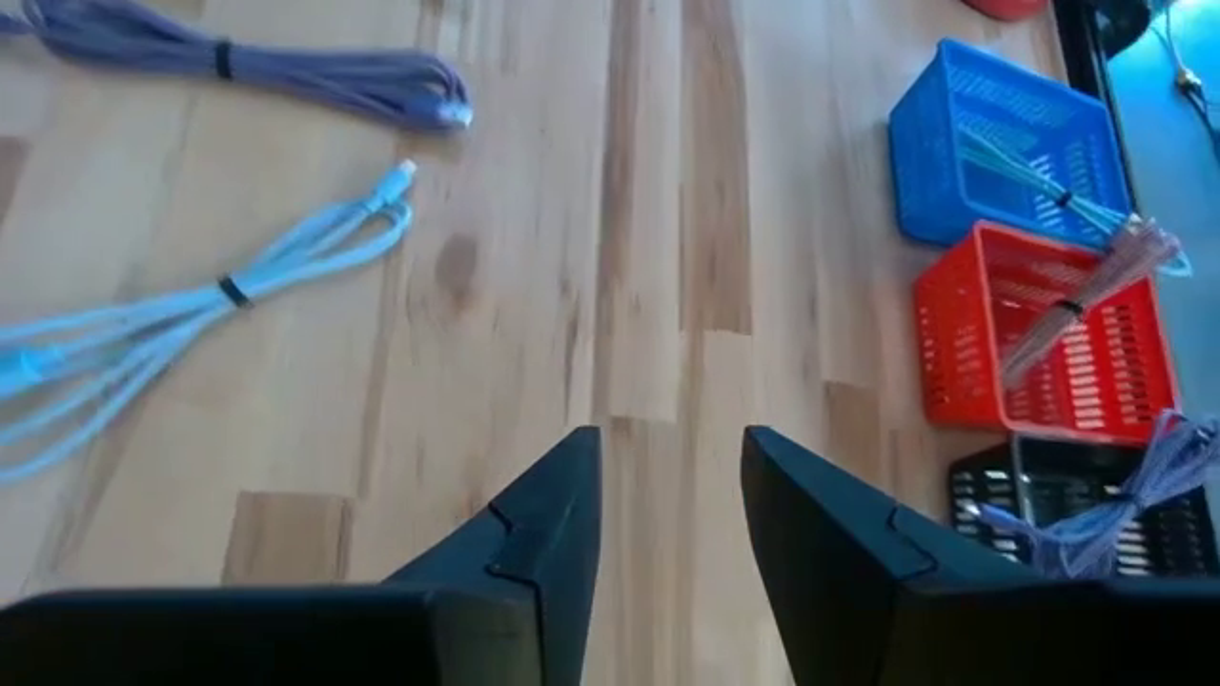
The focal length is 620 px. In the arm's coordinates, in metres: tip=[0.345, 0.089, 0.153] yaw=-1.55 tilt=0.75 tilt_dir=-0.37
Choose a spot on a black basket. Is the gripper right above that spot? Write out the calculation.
Black basket: pixel (1043, 477)
Where the gripper would land: (513, 506)
Offset right in the image ~ 0.296 m
Offset up in the image ~ 0.020 m
Image right, in the arm's axes = (cos(yaw), sin(yaw)) = (cos(-1.55), sin(-1.55)) = (0.021, -1.000)
Image up, in the arm's axes = (-sin(yaw), cos(yaw)) = (1.000, 0.021)
Move = offset right * image right + offset up * image up = 0.296 * (0.021, -1.000) + 0.020 * (1.000, 0.021) = (0.026, -0.296) m
New position = tip + move = (0.345, 0.089) + (0.026, -0.296) = (0.371, -0.207) m
Distance to move = sqrt(0.026**2 + (-0.296)**2) = 0.297 m
Lined up (within 0.02 m)? 0.297 >= 0.02, so no
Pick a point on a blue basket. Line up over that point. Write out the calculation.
Blue basket: pixel (976, 92)
Where the gripper would land: (513, 506)
Offset right in the image ~ 0.279 m
Offset up in the image ~ 0.262 m
Image right, in the arm's axes = (cos(yaw), sin(yaw)) = (cos(-1.55), sin(-1.55)) = (0.021, -1.000)
Image up, in the arm's axes = (-sin(yaw), cos(yaw)) = (1.000, 0.021)
Move = offset right * image right + offset up * image up = 0.279 * (0.021, -1.000) + 0.262 * (1.000, 0.021) = (0.268, -0.273) m
New position = tip + move = (0.345, 0.089) + (0.268, -0.273) = (0.613, -0.184) m
Distance to move = sqrt(0.268**2 + (-0.273)**2) = 0.383 m
Already lined up (within 0.02 m)? 0.383 >= 0.02, so no
